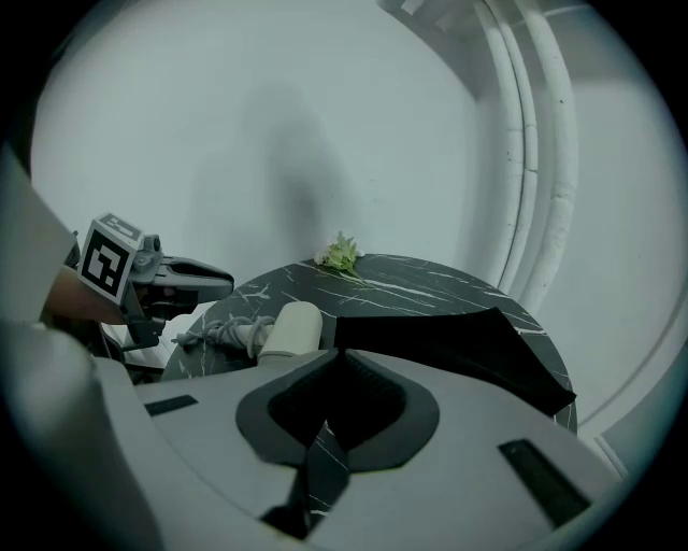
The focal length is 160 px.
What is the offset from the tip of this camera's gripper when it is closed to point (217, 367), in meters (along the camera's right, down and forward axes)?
(-0.197, 0.097, 0.094)

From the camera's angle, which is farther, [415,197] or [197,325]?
[415,197]

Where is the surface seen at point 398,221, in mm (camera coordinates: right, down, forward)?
(223, -219, 636)

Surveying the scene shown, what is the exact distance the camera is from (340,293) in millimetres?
400

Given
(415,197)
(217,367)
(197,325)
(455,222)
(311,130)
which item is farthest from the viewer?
(455,222)

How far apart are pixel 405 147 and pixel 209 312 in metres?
0.841

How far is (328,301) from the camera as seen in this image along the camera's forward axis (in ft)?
1.208

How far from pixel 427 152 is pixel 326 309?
28.43 inches

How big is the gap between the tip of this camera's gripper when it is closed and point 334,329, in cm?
16.2

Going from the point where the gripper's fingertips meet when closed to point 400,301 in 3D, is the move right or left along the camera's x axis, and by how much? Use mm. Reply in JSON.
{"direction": "right", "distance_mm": 134}

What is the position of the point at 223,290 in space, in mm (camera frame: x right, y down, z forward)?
(-151, 20, 174)

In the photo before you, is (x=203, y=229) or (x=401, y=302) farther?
(x=203, y=229)

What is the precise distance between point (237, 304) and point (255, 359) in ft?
0.660

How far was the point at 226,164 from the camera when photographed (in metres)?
0.404

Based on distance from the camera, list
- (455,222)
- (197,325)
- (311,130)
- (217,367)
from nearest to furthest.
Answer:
(217,367) < (197,325) < (311,130) < (455,222)

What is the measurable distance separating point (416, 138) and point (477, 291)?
0.610 m

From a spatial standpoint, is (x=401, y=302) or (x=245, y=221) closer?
(x=401, y=302)

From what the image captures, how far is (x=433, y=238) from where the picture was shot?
0.709 m

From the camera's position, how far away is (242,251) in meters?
0.530

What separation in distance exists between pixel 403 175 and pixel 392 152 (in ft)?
0.331

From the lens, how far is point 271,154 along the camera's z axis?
1.430 feet

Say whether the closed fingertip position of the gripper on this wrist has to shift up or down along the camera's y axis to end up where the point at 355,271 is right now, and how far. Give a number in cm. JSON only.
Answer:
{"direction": "up", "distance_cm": 6.0}

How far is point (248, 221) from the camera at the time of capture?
501 mm

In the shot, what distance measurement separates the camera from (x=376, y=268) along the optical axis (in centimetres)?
52.3

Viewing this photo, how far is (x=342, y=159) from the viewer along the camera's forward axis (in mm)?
500

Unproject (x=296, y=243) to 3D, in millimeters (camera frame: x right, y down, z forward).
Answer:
(-178, -112, 579)

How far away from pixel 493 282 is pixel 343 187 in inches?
32.94
